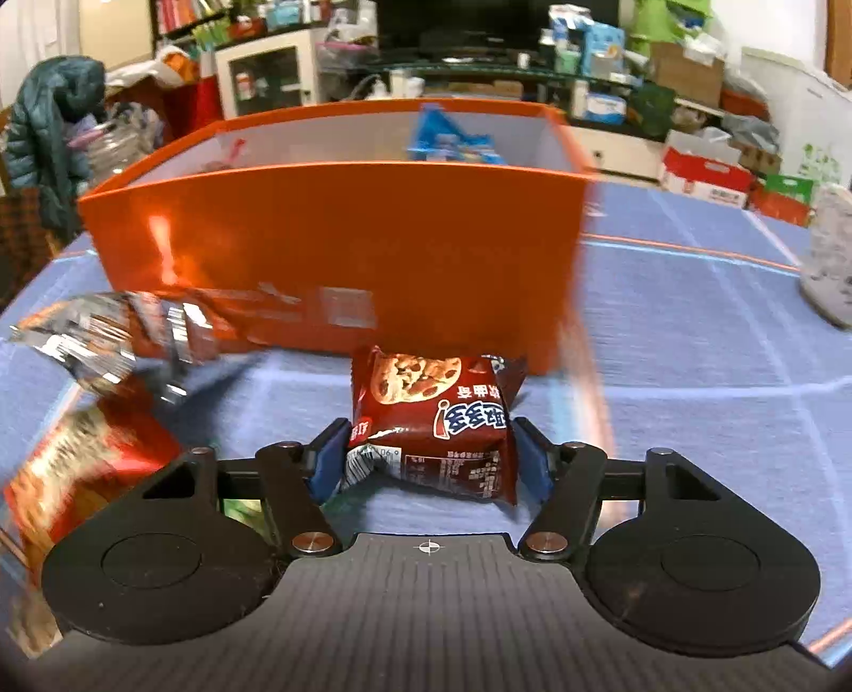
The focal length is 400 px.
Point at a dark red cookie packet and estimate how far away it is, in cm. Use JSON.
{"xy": [432, 415], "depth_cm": 12.6}
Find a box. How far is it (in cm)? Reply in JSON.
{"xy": [341, 240], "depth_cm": 15.6}
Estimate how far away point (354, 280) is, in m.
0.169
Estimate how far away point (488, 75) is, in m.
1.284
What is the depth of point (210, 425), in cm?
17.0
